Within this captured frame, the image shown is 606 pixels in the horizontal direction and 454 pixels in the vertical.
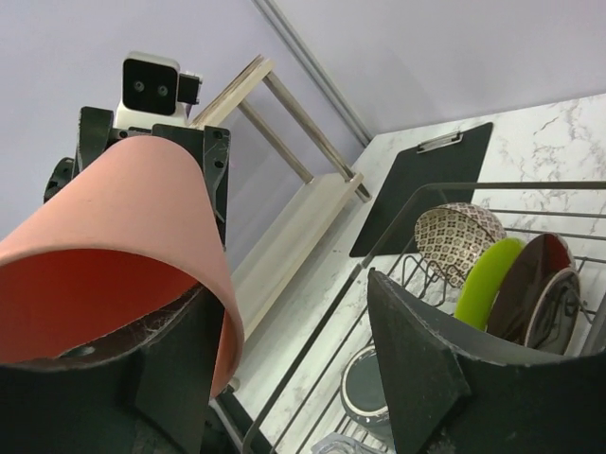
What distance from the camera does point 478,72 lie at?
0.67 m

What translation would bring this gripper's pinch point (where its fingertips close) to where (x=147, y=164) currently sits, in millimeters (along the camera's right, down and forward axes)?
(-63, -48, 7)

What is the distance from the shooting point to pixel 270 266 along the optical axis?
749 millimetres

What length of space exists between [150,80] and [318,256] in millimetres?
540

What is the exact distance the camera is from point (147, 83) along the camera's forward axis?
291 mm

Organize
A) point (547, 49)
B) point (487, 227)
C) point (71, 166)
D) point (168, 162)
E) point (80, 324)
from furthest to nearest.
point (547, 49), point (487, 227), point (71, 166), point (168, 162), point (80, 324)

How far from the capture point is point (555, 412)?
0.143ft

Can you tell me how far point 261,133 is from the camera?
0.83 m

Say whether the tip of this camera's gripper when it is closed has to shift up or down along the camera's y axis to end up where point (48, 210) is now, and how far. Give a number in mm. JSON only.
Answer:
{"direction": "up", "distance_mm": 26}

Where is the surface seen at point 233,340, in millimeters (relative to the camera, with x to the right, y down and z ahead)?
(-22, 37, 121)

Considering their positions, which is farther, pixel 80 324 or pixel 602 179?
pixel 602 179

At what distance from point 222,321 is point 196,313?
3.0 centimetres

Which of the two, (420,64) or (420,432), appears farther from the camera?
(420,64)

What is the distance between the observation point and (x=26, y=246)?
0.09 m

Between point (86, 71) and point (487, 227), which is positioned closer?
point (487, 227)

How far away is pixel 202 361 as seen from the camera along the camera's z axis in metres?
0.11

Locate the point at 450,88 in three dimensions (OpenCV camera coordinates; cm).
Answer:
(29.8, -28.0, 73.7)

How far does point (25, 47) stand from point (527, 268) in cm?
84.8

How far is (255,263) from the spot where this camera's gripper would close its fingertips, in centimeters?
65.9

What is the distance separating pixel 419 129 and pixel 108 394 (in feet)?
2.95

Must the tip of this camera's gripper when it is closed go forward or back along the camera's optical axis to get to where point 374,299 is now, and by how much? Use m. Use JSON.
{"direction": "back", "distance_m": 0.020}

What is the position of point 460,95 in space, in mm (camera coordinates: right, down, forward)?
(318, -266, 735)

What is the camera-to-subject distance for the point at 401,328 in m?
0.10

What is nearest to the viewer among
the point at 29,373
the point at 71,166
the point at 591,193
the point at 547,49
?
the point at 29,373

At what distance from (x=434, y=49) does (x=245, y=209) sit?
20.23 inches

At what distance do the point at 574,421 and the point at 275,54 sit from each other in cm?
96.3

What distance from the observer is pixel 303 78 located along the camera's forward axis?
0.93 metres
